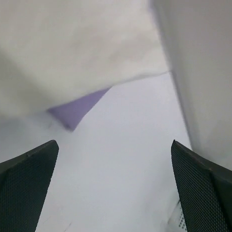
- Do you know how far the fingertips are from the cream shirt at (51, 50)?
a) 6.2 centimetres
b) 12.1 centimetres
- b) 12.1 centimetres
